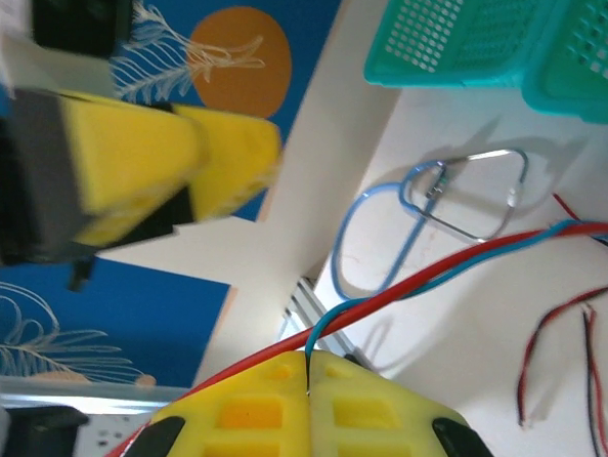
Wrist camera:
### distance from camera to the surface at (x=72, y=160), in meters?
0.120 m or so.

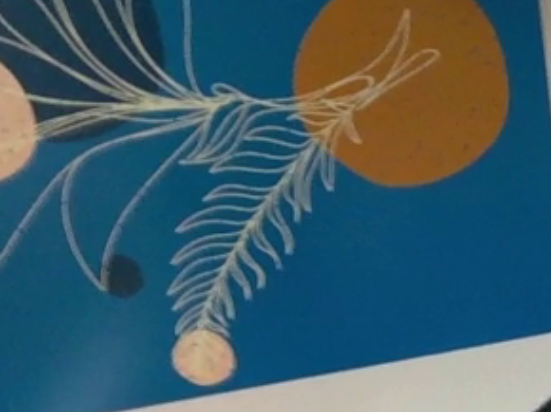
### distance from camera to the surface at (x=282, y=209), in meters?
0.585 m or so.

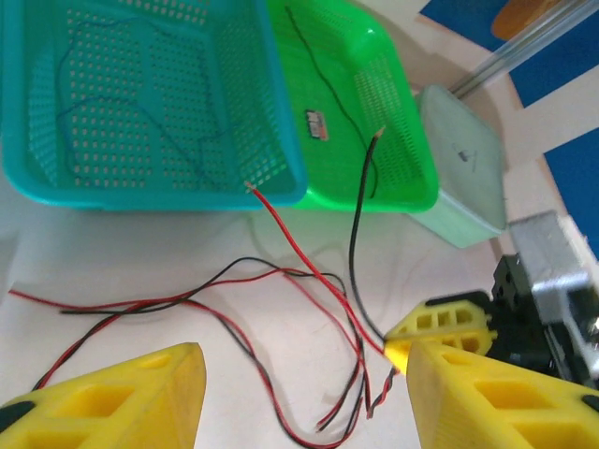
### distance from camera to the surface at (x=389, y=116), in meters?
0.614 m or so.

